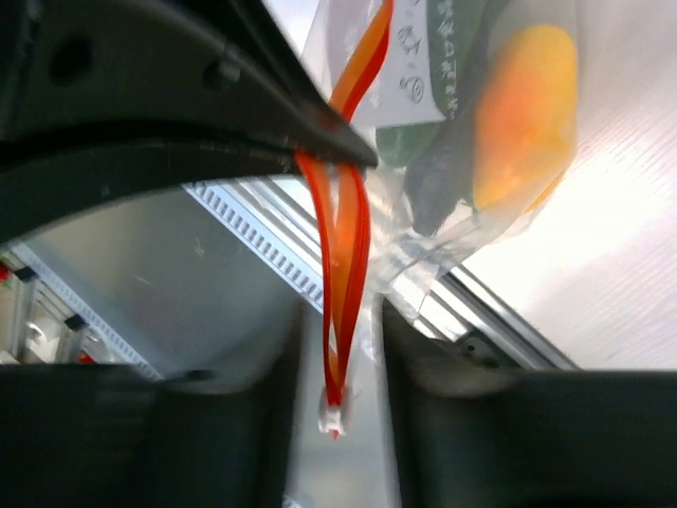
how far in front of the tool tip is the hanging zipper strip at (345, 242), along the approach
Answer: 0.013 meters.
